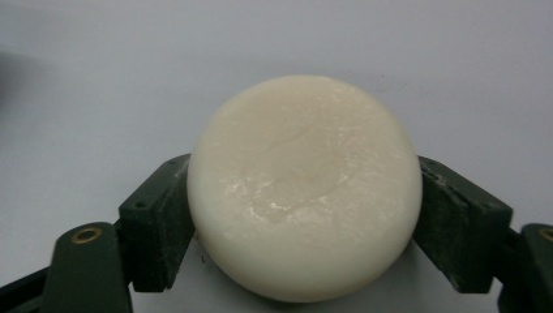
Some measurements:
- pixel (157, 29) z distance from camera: 14.5 cm
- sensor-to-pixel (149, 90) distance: 12.8 cm
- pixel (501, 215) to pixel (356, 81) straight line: 8.2 cm
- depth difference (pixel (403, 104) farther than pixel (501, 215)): 6.1 cm
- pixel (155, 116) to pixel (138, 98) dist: 1.4 cm
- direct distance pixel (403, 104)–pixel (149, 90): 11.3 cm
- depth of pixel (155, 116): 12.2 cm
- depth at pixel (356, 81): 12.8 cm
